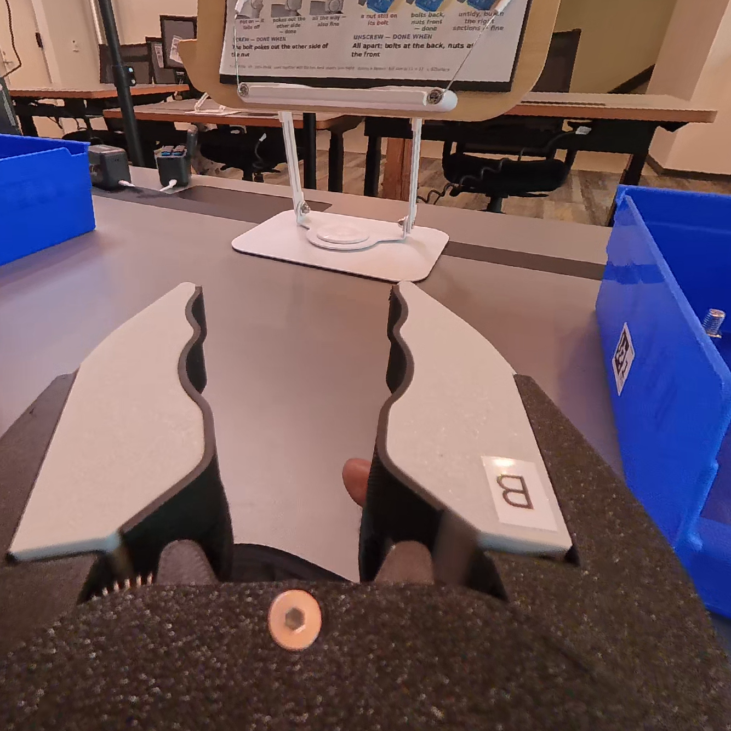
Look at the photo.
est. distance the table at pixel (289,358) to the blue bin at pixel (665,387)	211 mm
depth reading for the blue bin at pixel (665,387)	208 mm
the spot at (730,301) camera depth	382 mm
depth at the table at pixel (289,358)	316 mm
depth reading for the spot at (309,373)	305 mm
more remote of the spot at (142,175) and the spot at (575,492)	the spot at (142,175)
